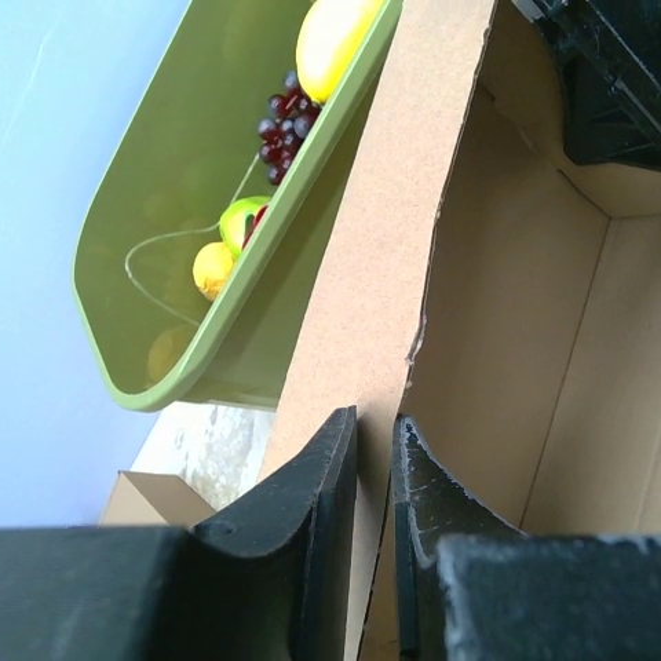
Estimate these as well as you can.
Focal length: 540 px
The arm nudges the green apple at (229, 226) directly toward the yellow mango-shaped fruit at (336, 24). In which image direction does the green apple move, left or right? right
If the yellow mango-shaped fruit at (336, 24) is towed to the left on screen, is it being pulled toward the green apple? yes
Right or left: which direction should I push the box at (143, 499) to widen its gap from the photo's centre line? left
